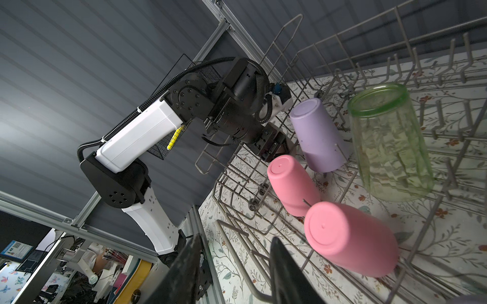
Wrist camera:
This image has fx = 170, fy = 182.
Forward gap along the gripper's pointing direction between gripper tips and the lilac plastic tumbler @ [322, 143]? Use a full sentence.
Moving straight along its axis, the tool tip reaches the level of the lilac plastic tumbler @ [322, 143] after 8.9 inches.
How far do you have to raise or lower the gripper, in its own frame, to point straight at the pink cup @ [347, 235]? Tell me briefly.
It's 2.9 inches down in the gripper's frame.
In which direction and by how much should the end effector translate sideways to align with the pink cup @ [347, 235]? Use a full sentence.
Relative to the jaws, the side-to-side position of the pink cup @ [347, 235] is 4.7 inches right.
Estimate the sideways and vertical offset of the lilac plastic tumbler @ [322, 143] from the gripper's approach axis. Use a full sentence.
It's 6.2 inches right and 1.7 inches down in the gripper's frame.
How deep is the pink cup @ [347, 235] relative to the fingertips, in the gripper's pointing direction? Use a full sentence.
For the fingertips to be even with the pink cup @ [347, 235], the arm must advance 2.5 inches.
